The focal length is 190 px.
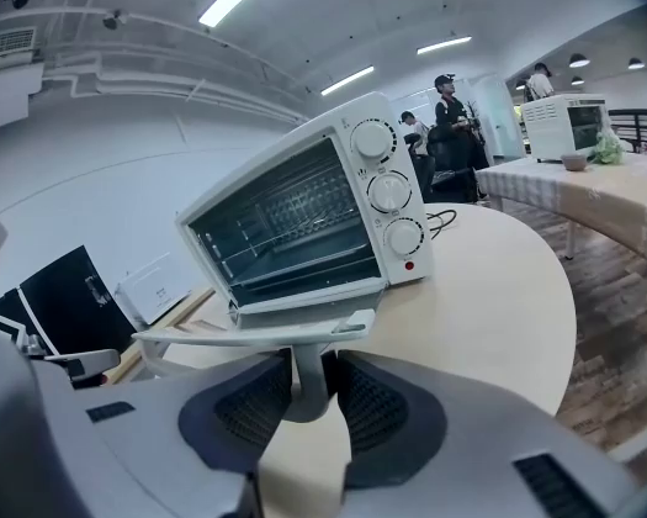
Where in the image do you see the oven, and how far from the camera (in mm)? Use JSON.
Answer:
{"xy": [297, 217], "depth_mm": 523}

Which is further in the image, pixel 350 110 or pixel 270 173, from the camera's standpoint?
pixel 270 173

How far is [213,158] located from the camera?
2.313 meters

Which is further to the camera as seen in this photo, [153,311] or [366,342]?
[153,311]

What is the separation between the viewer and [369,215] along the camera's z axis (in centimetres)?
23.8

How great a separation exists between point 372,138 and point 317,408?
0.241m

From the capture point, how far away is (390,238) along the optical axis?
0.242m

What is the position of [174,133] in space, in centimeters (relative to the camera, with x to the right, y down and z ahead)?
(-193.8, -165.3, 177.2)

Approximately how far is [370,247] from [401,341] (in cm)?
13.9

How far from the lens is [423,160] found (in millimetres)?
706

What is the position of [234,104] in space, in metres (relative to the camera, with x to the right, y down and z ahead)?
(-1.404, -2.505, 2.328)

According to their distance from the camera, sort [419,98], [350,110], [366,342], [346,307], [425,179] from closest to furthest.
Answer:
1. [350,110]
2. [366,342]
3. [346,307]
4. [425,179]
5. [419,98]

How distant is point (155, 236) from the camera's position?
152.4 cm

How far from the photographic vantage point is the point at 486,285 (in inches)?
8.80

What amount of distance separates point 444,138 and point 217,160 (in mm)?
2972

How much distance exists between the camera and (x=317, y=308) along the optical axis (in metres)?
0.349

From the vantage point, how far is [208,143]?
2.261 metres

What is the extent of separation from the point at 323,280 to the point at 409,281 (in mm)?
153
